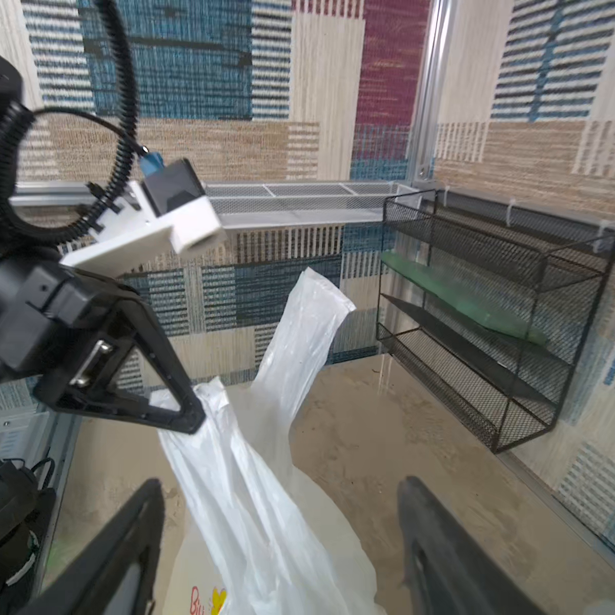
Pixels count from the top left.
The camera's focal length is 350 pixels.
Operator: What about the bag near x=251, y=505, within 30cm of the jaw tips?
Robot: Yes
